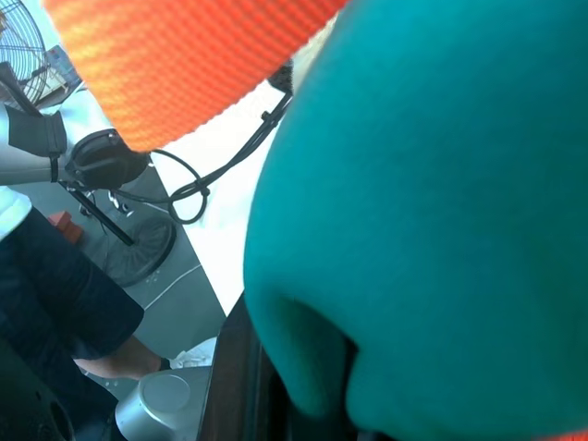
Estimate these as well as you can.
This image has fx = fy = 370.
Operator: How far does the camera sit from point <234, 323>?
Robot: 0.069 m.
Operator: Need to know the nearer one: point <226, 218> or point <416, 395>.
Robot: Point <416, 395>.
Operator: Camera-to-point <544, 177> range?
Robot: 0.046 m.
